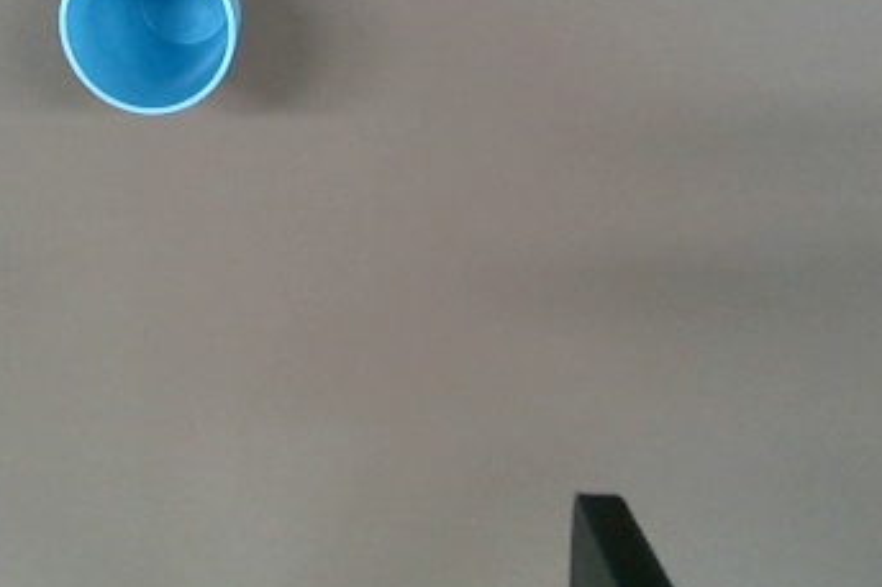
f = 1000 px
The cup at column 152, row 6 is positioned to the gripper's left.
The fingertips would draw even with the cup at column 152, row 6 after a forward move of 39.2 cm.
